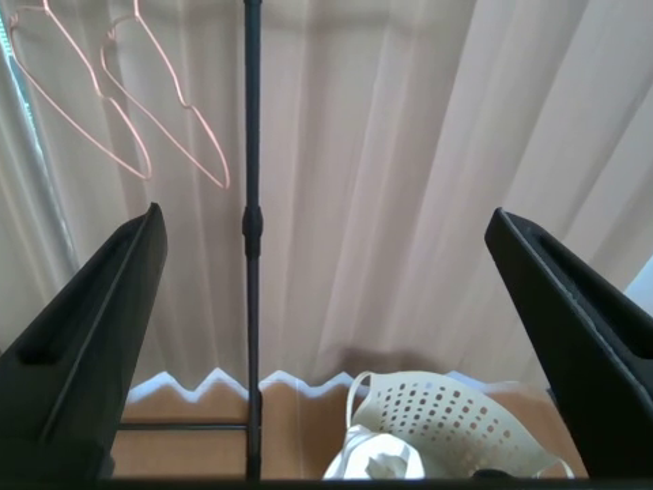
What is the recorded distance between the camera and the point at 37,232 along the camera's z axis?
91.2 cm

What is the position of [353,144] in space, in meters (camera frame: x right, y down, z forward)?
(0.050, -0.192, 0.855)

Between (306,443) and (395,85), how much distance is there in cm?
99.9

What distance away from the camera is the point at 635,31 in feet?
2.577

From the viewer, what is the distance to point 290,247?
1.095 m

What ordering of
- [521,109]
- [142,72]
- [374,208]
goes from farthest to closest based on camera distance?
[374,208], [521,109], [142,72]

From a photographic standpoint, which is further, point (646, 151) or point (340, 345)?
point (340, 345)

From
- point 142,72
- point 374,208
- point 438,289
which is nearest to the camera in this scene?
point 142,72

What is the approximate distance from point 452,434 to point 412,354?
252 millimetres

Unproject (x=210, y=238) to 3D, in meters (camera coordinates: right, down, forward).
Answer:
(-0.275, -0.014, 1.031)

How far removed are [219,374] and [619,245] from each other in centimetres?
116.3

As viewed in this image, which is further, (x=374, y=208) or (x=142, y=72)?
(x=374, y=208)

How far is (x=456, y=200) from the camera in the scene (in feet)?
3.197

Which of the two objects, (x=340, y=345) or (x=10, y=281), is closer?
(x=10, y=281)

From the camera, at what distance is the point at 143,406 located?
1294mm

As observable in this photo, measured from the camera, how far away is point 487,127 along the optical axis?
0.867m

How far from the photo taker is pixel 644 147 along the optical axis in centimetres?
94.7

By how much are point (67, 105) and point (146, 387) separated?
35.67 inches

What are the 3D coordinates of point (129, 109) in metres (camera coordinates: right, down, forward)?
(-0.346, -0.239, 0.754)

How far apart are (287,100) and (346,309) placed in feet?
1.949

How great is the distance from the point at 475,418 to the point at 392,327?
301 mm

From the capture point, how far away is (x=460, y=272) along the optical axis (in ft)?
3.726

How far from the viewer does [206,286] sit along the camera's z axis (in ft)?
3.739
